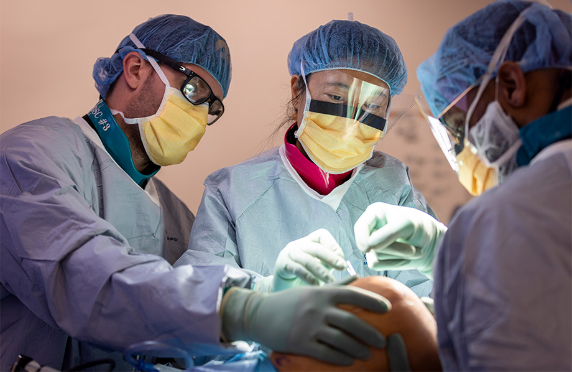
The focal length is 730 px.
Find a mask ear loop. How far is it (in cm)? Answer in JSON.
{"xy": [494, 65], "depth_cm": 100.0}
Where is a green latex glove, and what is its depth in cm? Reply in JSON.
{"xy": [304, 321], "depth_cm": 99.4}
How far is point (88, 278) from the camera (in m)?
1.059
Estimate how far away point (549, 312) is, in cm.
88.3
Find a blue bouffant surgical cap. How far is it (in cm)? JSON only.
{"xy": [171, 45], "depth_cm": 147.3}
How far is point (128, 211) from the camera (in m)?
1.415
